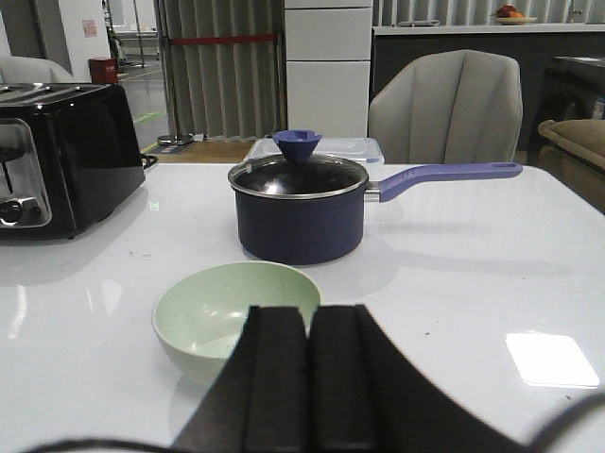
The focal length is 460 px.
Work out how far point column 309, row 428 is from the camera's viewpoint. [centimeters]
That's 7.9 centimeters.
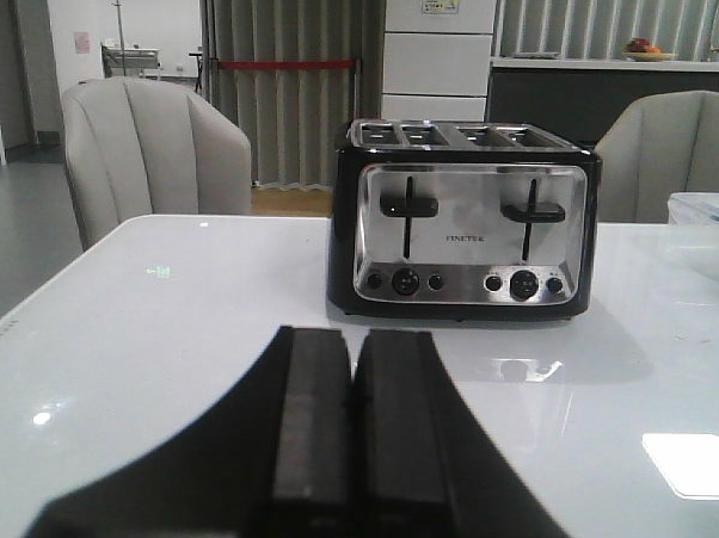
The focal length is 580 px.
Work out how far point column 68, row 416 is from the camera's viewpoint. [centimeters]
That's 43.7 centimeters.
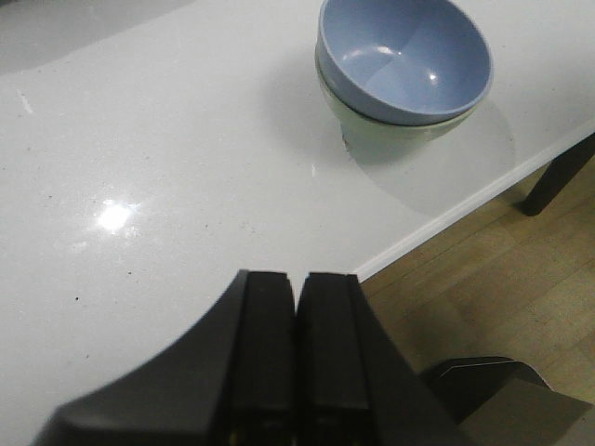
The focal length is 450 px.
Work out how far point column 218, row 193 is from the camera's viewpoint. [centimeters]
That's 35.3 centimeters.
